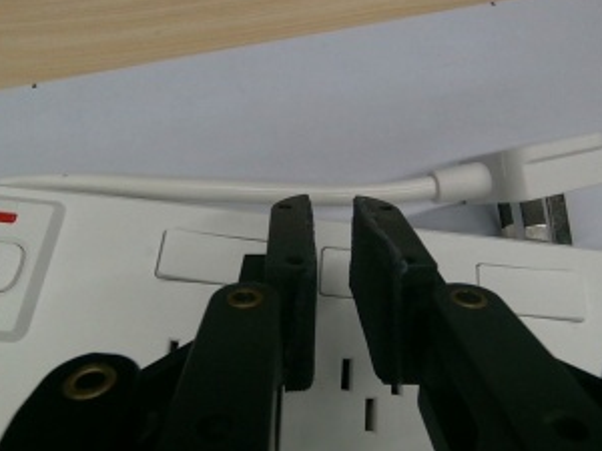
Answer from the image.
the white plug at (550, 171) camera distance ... 12.6 cm.
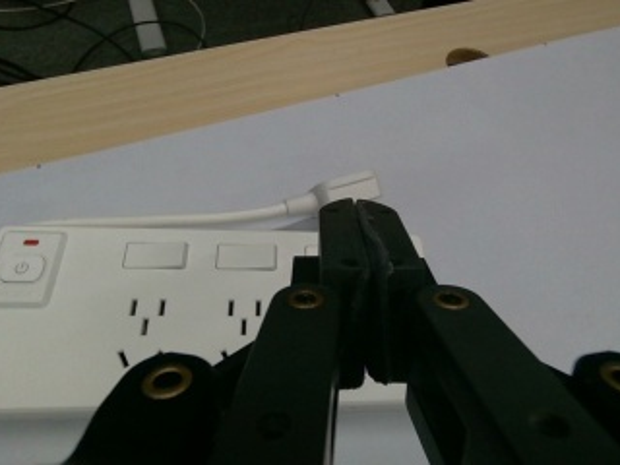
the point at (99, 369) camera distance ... 18.1 cm.
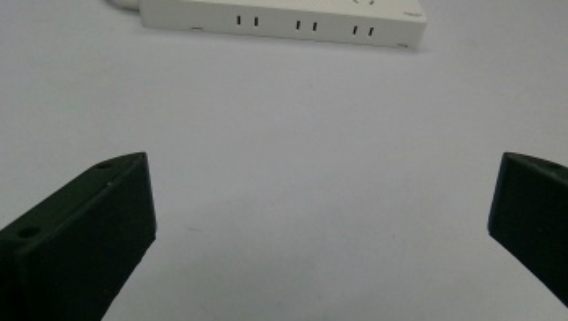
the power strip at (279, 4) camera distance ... 25.7 cm.
